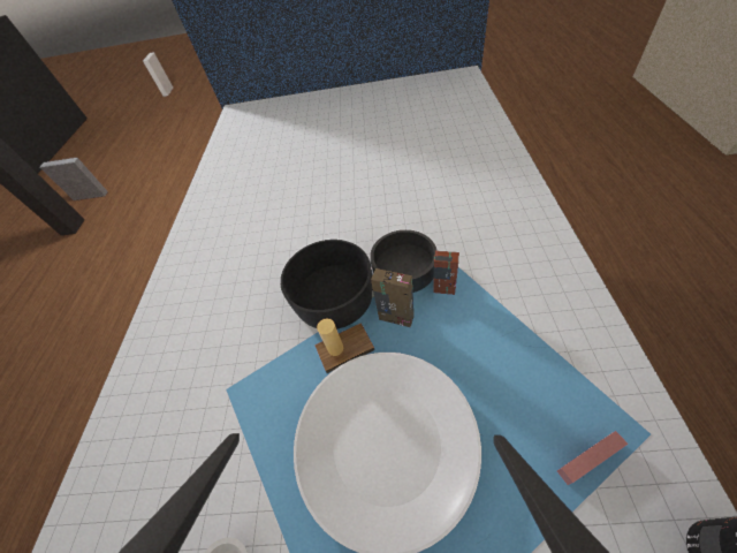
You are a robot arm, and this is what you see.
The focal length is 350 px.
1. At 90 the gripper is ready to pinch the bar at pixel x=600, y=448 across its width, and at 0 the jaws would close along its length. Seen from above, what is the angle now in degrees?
27°
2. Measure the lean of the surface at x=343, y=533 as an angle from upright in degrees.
54°
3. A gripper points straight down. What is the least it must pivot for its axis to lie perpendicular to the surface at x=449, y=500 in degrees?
29°
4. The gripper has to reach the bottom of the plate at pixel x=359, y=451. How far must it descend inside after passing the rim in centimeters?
2.0 cm
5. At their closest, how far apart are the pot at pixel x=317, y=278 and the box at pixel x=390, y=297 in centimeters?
1.6 cm
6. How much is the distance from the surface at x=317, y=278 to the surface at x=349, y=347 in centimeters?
13.3 cm
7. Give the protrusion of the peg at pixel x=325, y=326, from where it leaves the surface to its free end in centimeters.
5.7 cm
